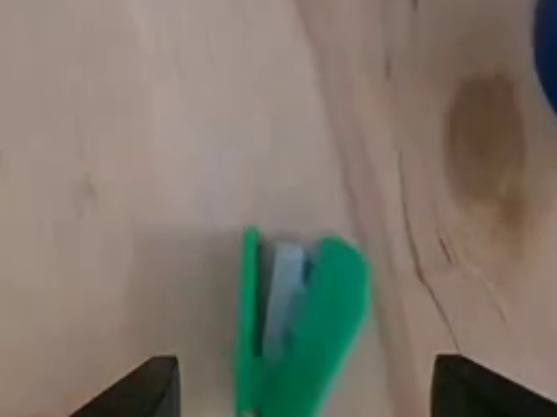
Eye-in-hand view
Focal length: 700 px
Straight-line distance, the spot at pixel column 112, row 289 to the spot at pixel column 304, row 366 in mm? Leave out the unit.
44
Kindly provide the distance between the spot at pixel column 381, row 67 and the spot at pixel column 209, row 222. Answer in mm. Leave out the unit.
48
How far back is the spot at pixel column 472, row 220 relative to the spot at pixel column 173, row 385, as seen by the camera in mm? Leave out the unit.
48
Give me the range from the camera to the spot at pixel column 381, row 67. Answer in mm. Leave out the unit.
147
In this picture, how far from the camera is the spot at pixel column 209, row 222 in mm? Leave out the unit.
144
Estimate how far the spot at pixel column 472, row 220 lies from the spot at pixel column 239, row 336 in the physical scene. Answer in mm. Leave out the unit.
53
